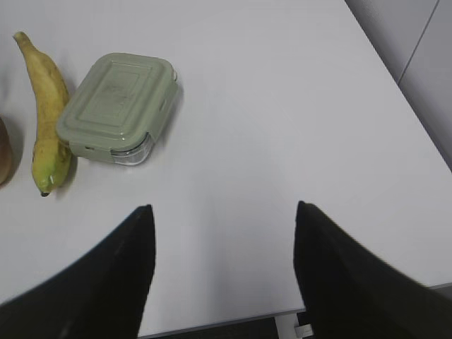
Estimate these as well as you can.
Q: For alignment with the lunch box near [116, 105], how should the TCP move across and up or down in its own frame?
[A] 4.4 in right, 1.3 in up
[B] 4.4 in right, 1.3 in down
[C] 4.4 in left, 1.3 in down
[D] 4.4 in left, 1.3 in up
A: [C] 4.4 in left, 1.3 in down
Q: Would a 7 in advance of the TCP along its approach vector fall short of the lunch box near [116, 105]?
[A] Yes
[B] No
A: [A] Yes
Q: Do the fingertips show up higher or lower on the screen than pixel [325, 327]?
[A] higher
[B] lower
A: [A] higher
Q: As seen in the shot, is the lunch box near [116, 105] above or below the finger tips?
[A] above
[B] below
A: [A] above
